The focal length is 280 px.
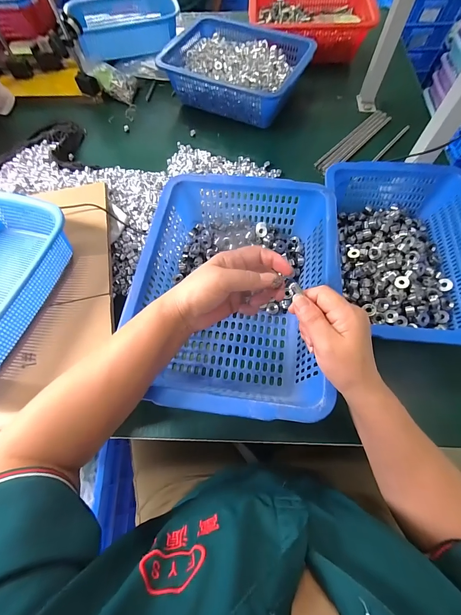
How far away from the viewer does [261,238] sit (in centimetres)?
47.6

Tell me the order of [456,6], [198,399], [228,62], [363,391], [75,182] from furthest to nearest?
[456,6] > [228,62] > [75,182] > [198,399] > [363,391]

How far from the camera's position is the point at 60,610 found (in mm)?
156

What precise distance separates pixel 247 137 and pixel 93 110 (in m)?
0.418

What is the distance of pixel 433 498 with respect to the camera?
0.278 metres

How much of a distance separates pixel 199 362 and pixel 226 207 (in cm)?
27.1

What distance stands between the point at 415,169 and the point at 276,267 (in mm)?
364

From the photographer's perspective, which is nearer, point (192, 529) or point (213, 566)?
point (213, 566)

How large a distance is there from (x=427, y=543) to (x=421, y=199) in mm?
507

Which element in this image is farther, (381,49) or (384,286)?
(381,49)

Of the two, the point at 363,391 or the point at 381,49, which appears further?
the point at 381,49

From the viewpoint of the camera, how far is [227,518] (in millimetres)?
228

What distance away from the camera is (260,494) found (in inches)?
10.39

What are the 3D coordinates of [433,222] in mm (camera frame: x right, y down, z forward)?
(366, -154, 508)

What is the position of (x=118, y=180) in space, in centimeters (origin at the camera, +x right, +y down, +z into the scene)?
(-23.4, -26.4, 58.6)

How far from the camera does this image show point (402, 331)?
0.421 meters

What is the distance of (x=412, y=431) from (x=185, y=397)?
247 mm

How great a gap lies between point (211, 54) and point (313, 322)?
0.743 metres

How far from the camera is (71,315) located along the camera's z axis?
42.0 centimetres

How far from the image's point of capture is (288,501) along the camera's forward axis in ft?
0.844

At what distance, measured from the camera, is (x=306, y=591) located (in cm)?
18.8

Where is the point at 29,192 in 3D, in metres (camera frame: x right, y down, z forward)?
(-0.403, -0.231, 0.566)

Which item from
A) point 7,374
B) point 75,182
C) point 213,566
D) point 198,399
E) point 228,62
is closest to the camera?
point 213,566
